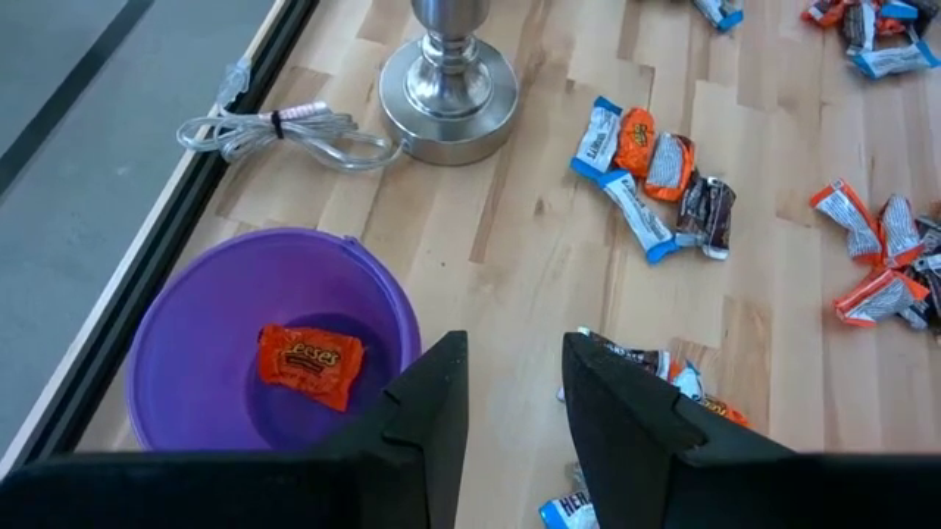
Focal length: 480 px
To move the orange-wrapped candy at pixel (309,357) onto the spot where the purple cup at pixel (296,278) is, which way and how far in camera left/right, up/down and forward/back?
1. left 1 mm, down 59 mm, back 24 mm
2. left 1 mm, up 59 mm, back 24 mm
2. left 1 mm, up 59 mm, back 24 mm
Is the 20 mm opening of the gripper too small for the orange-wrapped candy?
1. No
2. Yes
2. Yes
